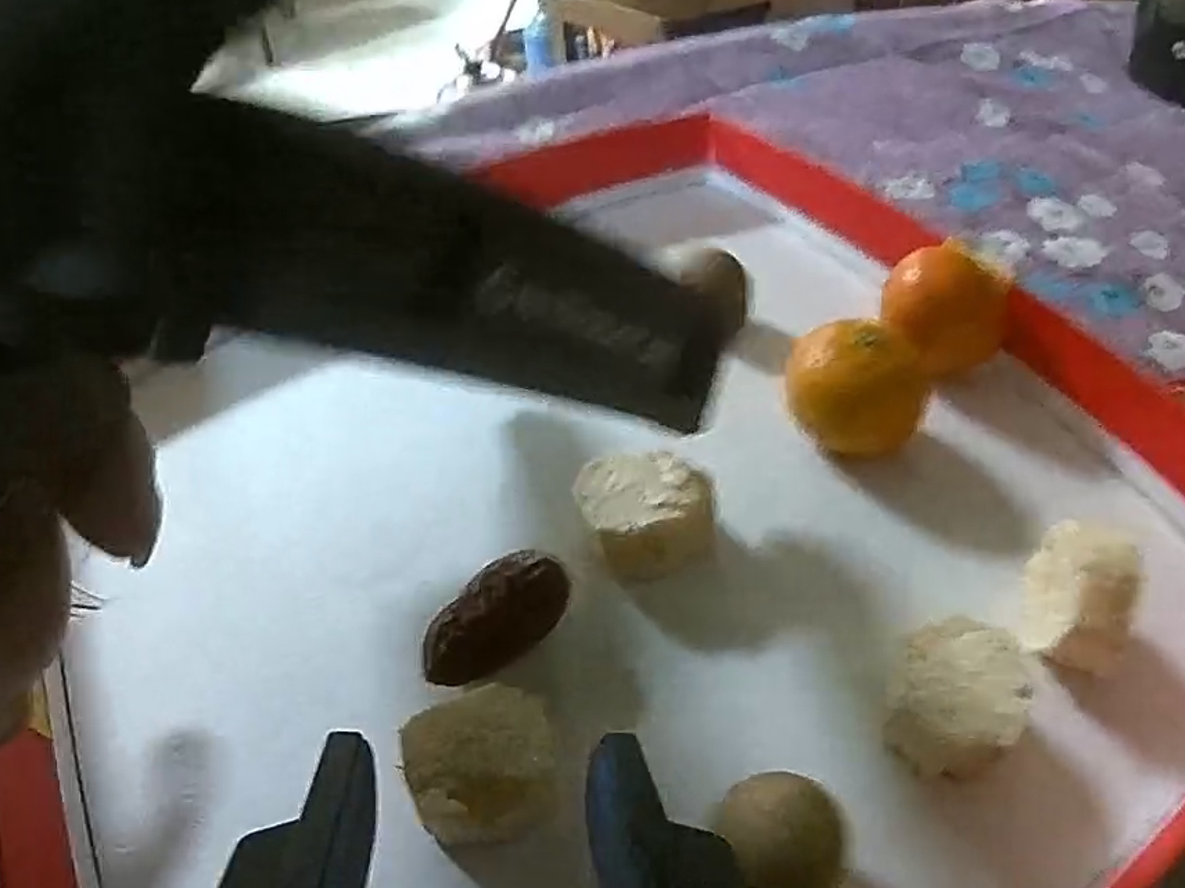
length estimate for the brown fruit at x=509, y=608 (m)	0.03
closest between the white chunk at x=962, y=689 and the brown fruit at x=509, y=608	white chunk
